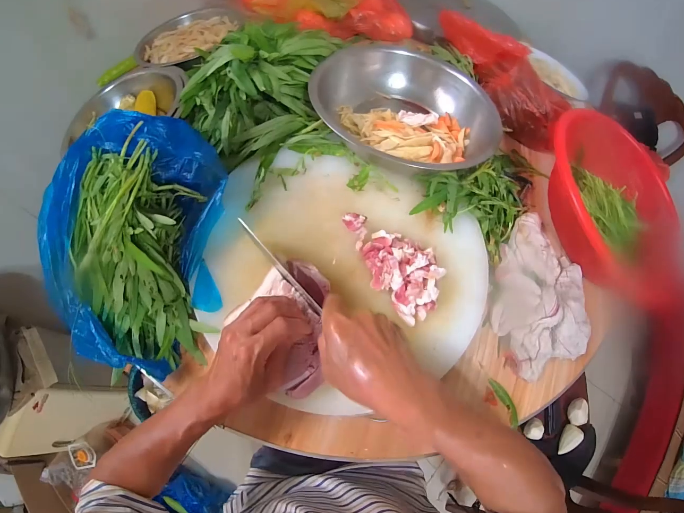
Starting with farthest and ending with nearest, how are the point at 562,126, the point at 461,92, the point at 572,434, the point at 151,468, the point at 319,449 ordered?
the point at 572,434, the point at 461,92, the point at 562,126, the point at 319,449, the point at 151,468

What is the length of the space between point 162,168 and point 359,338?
0.36 m

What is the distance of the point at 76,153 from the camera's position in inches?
13.03

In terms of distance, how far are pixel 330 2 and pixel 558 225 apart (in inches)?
26.96

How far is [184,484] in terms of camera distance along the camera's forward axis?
0.80 meters

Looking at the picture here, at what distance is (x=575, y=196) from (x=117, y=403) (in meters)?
1.33

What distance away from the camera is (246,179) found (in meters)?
0.47

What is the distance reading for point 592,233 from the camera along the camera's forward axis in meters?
0.37

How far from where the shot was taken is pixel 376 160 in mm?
466

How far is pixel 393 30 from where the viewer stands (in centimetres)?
64.3

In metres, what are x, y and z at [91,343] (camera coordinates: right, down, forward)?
(-0.325, 0.116, 0.324)

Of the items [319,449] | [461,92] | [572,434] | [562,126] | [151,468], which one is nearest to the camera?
[151,468]

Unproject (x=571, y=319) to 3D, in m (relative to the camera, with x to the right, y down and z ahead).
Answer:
(0.355, 0.094, 0.405)

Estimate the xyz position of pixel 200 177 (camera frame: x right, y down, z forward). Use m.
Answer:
(-0.201, -0.115, 0.428)

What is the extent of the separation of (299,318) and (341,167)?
0.26 m

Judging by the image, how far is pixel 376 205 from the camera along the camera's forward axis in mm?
476

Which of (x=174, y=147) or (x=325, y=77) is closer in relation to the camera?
(x=174, y=147)

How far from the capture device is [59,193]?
1.070 ft

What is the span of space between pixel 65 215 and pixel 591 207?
806 mm

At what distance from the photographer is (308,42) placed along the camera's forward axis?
1.511 ft

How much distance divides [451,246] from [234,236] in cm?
30.8
